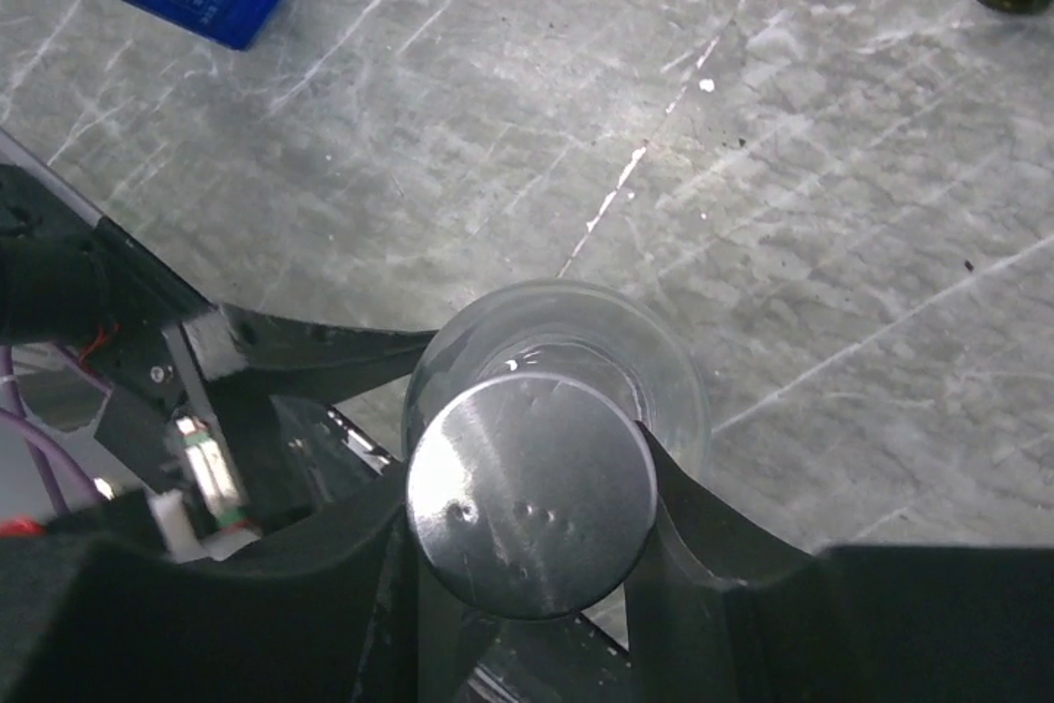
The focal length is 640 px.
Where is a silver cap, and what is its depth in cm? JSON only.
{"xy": [530, 465], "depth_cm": 8.5}
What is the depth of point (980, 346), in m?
0.28
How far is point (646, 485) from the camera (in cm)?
8.6
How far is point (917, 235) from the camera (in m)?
0.28
